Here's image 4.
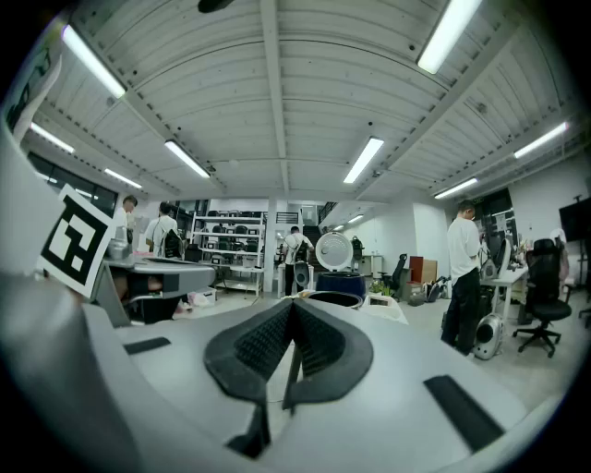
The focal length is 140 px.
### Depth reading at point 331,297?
I'd say 0.62 m.

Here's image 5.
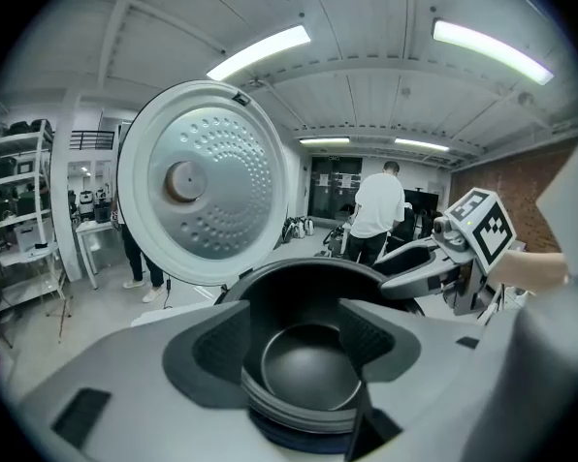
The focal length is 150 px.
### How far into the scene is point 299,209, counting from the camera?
Estimated at 4.73 m.

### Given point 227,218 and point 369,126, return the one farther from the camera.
Point 369,126 is deeper.

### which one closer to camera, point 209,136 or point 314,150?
Point 209,136 is in front.

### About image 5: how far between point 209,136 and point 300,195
My estimate is 4.60 m.

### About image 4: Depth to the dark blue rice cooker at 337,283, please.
Close to 0.68 m.

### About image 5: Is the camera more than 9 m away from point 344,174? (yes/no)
No.

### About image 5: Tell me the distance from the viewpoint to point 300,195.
Its depth is about 4.60 m.

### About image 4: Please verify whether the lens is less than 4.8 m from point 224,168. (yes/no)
Yes.

